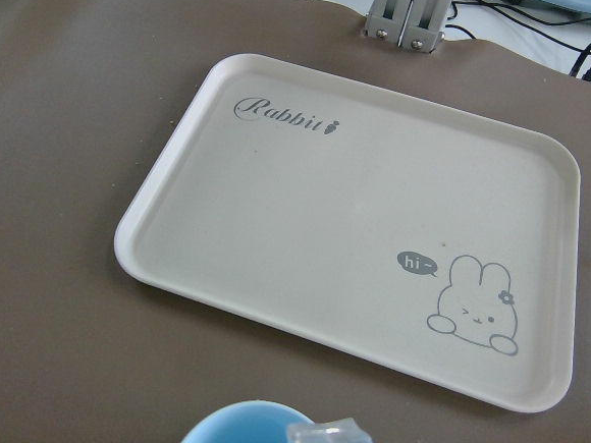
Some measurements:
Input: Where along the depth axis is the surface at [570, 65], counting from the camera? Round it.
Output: 59 centimetres
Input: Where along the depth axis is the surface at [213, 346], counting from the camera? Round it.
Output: 30 centimetres
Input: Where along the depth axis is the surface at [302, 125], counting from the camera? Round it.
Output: 39 centimetres
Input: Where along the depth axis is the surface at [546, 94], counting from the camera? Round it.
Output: 42 centimetres
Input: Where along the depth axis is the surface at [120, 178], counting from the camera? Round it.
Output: 35 centimetres
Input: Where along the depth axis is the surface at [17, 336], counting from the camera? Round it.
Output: 29 centimetres
